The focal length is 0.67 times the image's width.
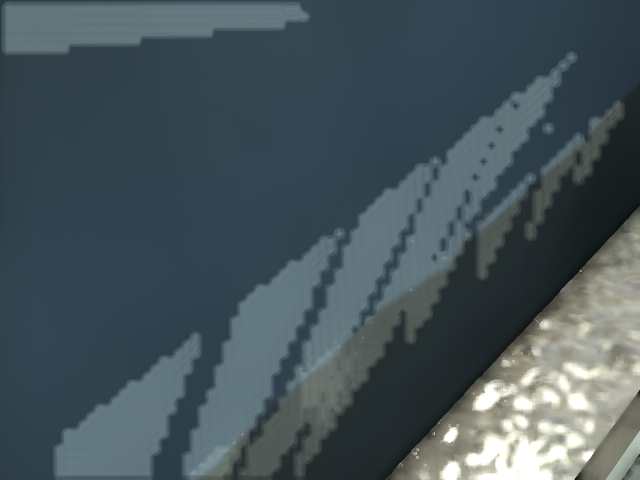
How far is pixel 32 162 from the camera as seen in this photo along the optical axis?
11.6 centimetres

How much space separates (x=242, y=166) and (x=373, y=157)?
72mm

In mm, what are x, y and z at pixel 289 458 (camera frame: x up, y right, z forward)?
(-151, -21, 298)

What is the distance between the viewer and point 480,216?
12.34 inches

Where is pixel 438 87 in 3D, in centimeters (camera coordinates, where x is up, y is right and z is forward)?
(7.5, 5.8, 21.3)

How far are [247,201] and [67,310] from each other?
72 mm

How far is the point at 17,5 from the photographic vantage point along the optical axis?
0.100m

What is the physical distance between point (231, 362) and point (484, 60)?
0.202 m

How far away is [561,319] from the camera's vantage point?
562mm

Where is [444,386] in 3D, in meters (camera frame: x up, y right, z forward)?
(-0.153, 0.130, 0.451)

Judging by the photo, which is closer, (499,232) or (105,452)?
(105,452)

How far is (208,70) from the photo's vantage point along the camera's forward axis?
13.5 cm

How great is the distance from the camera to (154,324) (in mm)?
168

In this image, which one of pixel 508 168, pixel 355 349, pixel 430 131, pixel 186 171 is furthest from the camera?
pixel 508 168

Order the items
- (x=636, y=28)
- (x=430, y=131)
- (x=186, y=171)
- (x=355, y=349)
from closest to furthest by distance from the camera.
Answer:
(x=186, y=171) < (x=430, y=131) < (x=355, y=349) < (x=636, y=28)

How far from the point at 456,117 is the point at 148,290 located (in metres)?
0.179

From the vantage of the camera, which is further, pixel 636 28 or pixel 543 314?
pixel 543 314

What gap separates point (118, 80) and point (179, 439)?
0.169m

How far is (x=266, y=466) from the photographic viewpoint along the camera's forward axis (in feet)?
0.925

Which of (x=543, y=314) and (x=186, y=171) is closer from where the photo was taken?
(x=186, y=171)

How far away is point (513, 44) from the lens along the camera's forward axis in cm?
23.7

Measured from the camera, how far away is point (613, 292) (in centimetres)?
57.4

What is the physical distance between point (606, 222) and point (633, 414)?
241 millimetres
